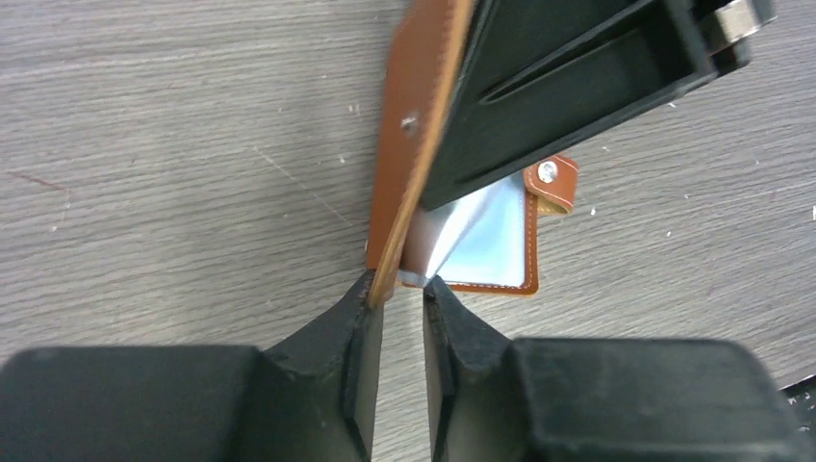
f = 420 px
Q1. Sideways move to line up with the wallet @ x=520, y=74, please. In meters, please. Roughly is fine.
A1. right 0.03

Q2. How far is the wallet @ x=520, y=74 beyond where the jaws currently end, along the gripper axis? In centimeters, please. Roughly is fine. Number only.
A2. 3

